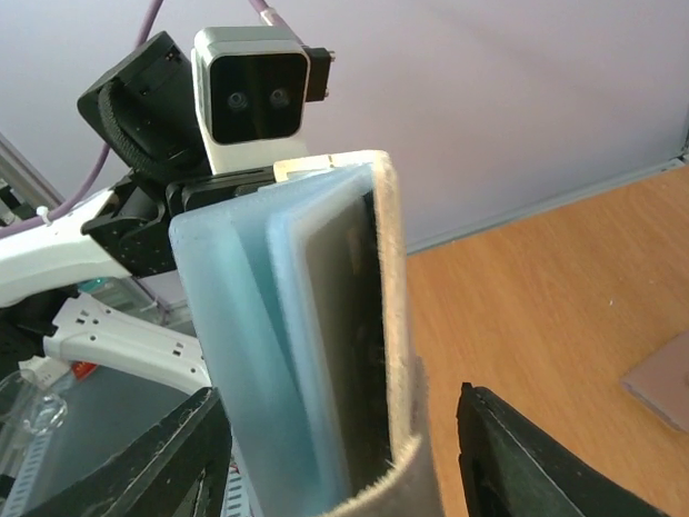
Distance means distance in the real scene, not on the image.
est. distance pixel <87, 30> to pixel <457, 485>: 70.3 centimeters
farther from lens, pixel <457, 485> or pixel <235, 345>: Pixel <457, 485>
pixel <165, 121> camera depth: 24.6 centimeters
